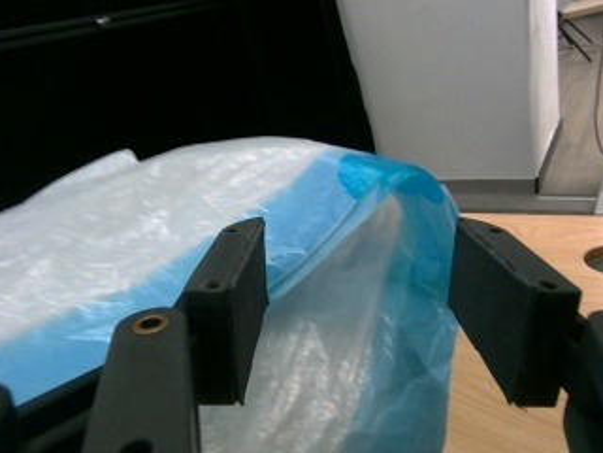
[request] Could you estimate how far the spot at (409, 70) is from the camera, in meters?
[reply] 1.740 m.
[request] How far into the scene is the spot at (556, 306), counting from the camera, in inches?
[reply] 2.8 in.
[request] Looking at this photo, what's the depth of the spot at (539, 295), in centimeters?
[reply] 7.1 cm.
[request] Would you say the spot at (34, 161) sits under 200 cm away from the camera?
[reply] Yes.
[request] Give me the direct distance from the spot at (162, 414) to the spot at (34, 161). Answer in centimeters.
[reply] 119.2 cm.
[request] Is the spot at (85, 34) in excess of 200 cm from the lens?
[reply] No.
